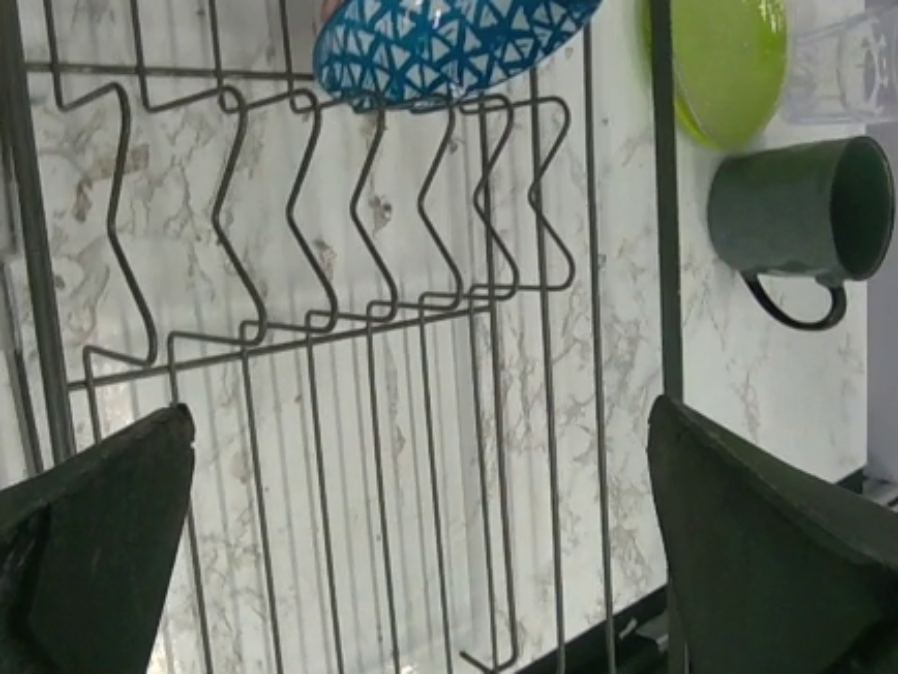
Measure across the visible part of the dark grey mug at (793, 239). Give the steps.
Actual span ~ 11.2 cm
Opposite edges: (716, 249), (893, 227)
Span in the image = sqrt((893 - 716)**2 + (249 - 227)**2) = 178 px
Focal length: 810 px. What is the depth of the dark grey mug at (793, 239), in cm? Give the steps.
Distance from the camera = focal length * actual span / span in the image = 810 * 11.2 / 178 = 51.0 cm
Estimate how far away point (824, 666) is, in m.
0.083
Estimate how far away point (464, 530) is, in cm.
43.4
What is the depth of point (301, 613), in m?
0.375
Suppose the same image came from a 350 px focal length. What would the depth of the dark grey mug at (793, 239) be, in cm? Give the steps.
Distance from the camera = focal length * actual span / span in the image = 350 * 11.2 / 178 = 22.0 cm
